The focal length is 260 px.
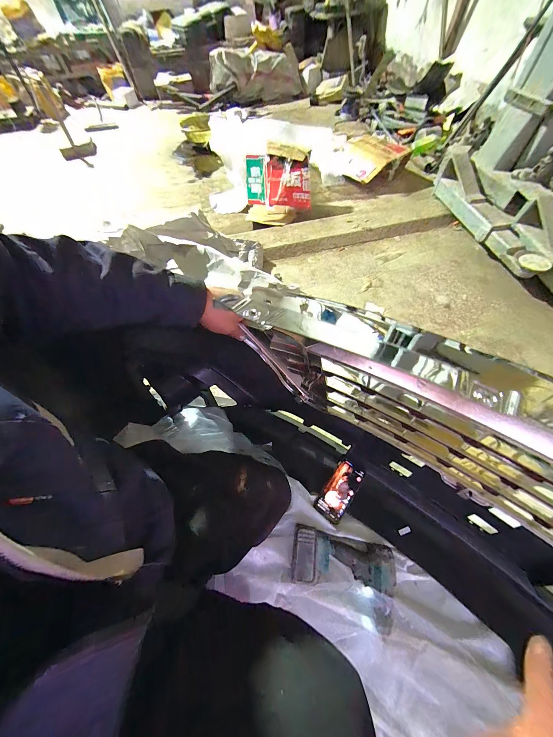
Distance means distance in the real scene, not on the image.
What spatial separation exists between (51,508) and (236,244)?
1.268 metres

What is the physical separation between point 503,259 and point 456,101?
1.564 meters

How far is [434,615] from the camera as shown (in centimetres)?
57.2

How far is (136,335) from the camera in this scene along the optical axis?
0.561 m

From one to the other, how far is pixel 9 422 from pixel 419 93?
113.08 inches

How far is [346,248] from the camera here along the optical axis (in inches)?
50.84

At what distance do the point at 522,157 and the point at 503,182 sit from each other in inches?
6.33

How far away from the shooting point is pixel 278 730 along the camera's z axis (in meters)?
0.244

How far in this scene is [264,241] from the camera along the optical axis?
1.287m

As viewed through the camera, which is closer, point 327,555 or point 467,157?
point 327,555

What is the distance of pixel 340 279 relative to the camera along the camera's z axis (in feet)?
3.888

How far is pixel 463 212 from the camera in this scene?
4.280 ft

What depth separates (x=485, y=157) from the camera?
4.219 ft

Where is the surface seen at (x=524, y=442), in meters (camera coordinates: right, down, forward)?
(0.342, 0.103, 0.359)

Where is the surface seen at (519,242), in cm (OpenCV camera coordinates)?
(102.6, -53.3, 109.9)

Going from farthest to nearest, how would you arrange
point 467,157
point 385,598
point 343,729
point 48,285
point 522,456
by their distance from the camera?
point 467,157, point 385,598, point 522,456, point 48,285, point 343,729

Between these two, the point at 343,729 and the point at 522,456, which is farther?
the point at 522,456

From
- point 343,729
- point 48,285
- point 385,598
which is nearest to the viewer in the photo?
point 343,729

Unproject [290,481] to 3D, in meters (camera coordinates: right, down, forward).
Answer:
(0.040, 0.311, 0.715)

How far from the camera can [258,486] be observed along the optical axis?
0.586 metres

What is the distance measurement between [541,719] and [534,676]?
0.94 inches

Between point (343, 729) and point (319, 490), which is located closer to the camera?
point (343, 729)

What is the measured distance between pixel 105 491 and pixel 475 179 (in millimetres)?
1823
